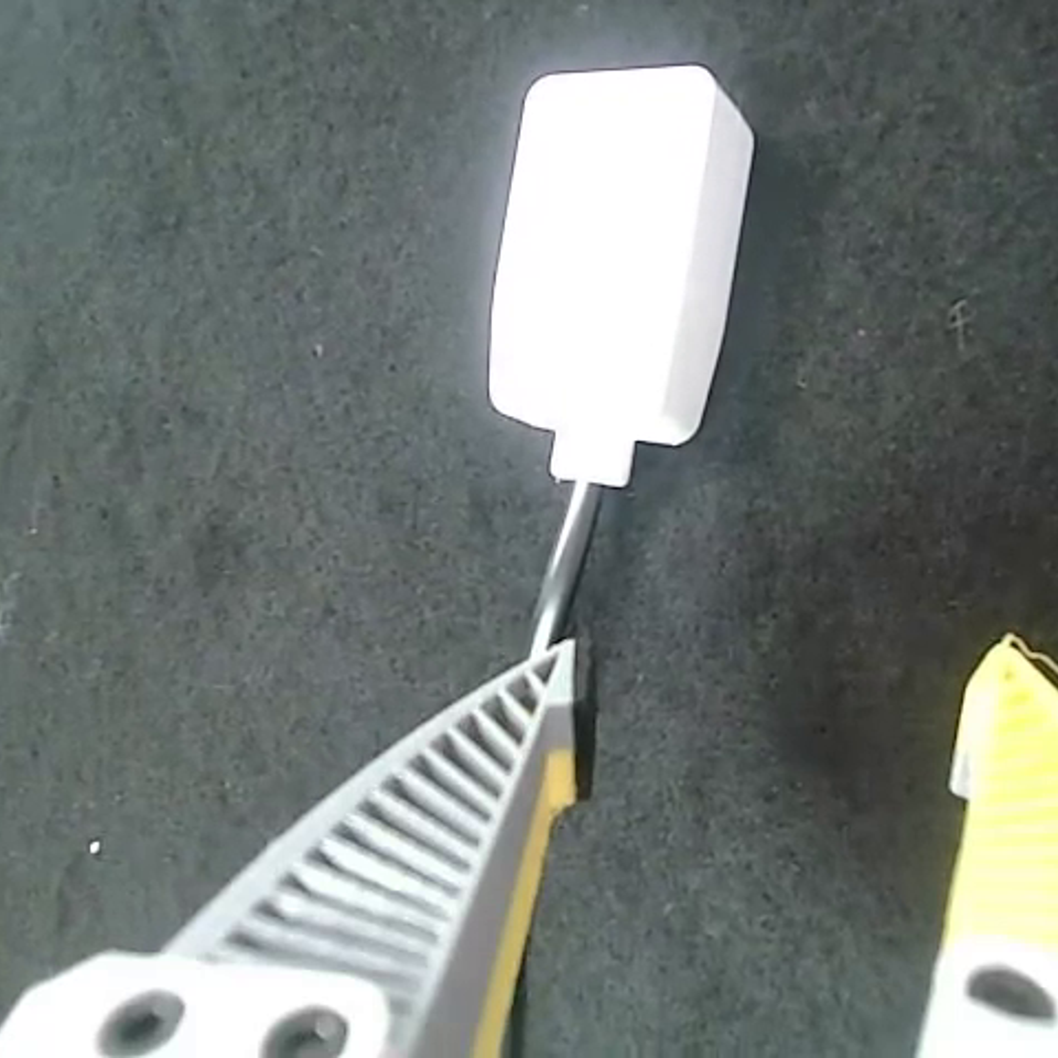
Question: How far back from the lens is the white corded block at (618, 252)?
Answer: 13.7 cm

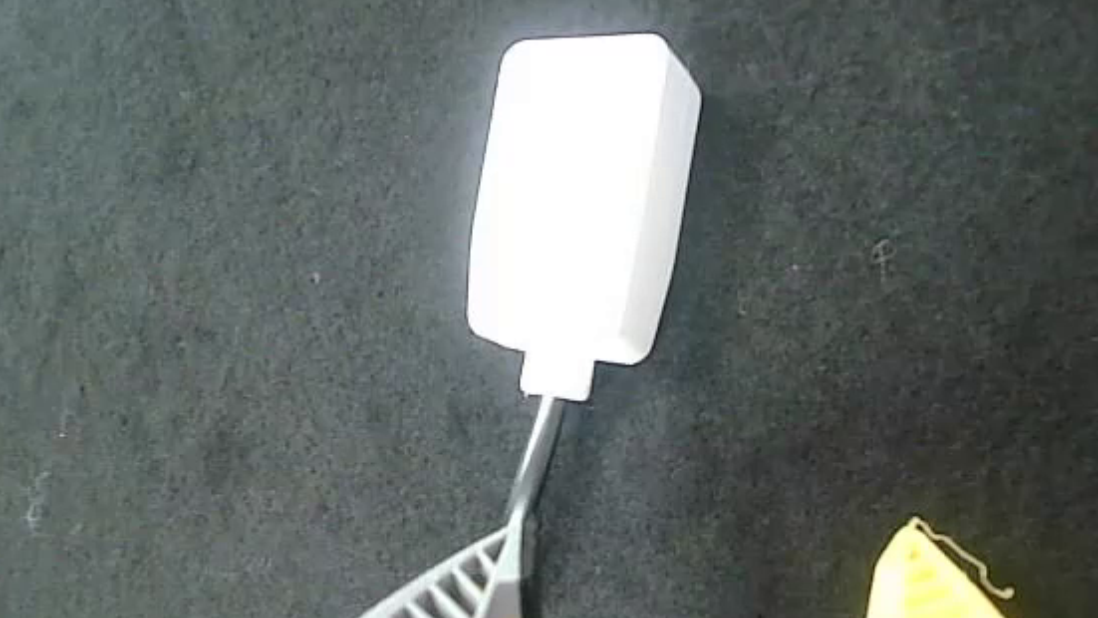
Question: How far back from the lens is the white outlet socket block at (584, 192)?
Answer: 14.2 cm

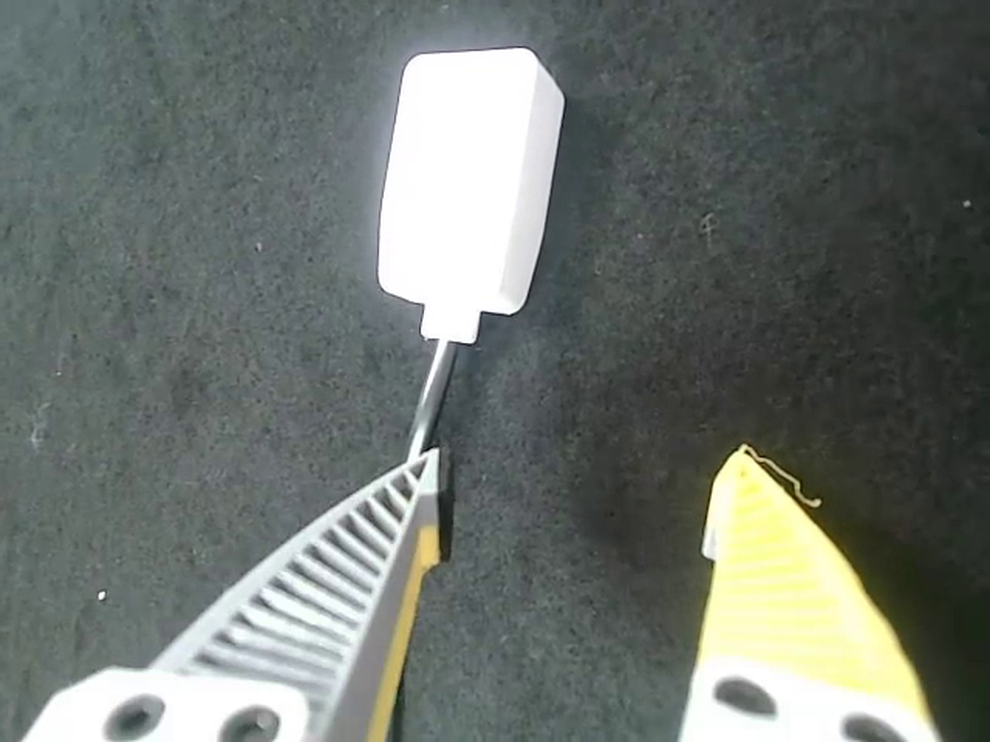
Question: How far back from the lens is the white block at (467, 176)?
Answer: 13.7 cm

